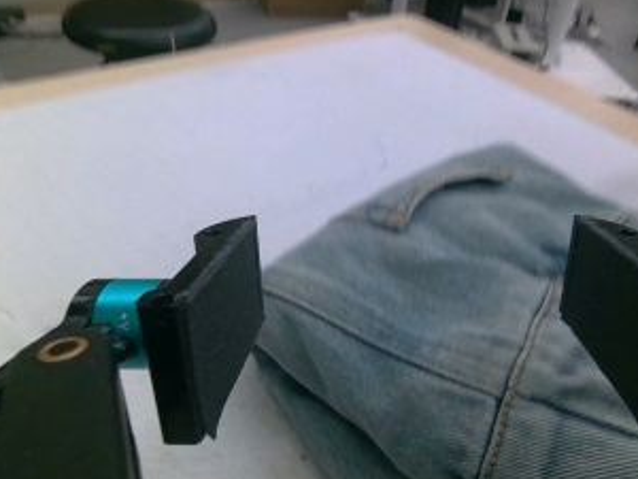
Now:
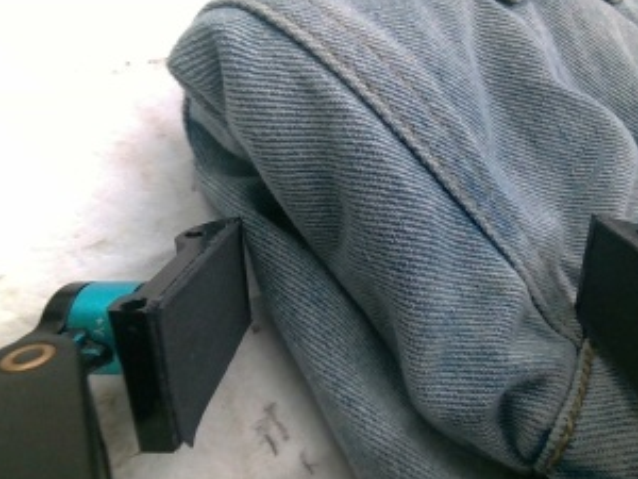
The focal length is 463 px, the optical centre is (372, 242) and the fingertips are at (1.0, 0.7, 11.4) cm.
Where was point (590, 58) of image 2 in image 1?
[469, 235]
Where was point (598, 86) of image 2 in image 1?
[481, 247]
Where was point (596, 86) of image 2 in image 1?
[479, 247]
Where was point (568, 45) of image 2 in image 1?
[451, 233]
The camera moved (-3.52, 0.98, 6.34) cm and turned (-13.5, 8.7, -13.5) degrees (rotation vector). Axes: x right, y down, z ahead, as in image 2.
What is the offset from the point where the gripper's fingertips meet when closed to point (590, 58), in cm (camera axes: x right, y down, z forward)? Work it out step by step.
In image 1: (469, 235)
Lens distortion: small
Corrected for the turn = (469, 235) rotated by (13.5, -8.7, 13.5) degrees = (411, 141)
Disparity in x = 411 - 590 = -179 px
Pixels from centre = 411 - 372 = 39 px
Depth = (focal length * move right - pixels from centre * move ahead) / disparity = (463 * (-3.52) - 39 * 6.34) / (-179) = (-1629.76 - 247.26) / (-179) = -1877.02 / (-179) = 10.5 cm
Right of the camera = (x - centre x) * depth / focal length = (590 - 372) * 10.5 / 463 = 4.9 cm
Down from the camera = (y - centre y) * depth / focal length = (58 - 242) * 10.5 / 463 = -4.2 cm
Offset = (right, down, depth) - fingertips = (4.9, -4.2, 10.5) - (1.0, 0.7, 11.4) = (3.9, -4.9, -0.9) cm
Is that point where the fingertips would close? no
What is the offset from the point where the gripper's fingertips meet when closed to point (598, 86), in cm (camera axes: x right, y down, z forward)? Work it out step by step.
In image 1: (481, 247)
Lens distortion: small
Corrected for the turn = (481, 247) rotated by (13.5, -8.7, 13.5) degrees = (419, 155)
Disparity in x = 419 - 598 = -179 px
Pixels from centre = 419 - 372 = 47 px
Depth = (focal length * move right - pixels from centre * move ahead) / disparity = (463 * (-3.52) - 47 * 6.34) / (-179) = (-1629.76 - 297.98) / (-179) = -1927.74 / (-179) = 10.8 cm
Right of the camera = (x - centre x) * depth / focal length = (598 - 372) * 10.8 / 463 = 5.3 cm
Down from the camera = (y - centre y) * depth / focal length = (86 - 242) * 10.8 / 463 = -3.6 cm
Offset = (right, down, depth) - fingertips = (5.3, -3.6, 10.8) - (1.0, 0.7, 11.4) = (4.3, -4.3, -0.6) cm
Is that point where the fingertips would close? no
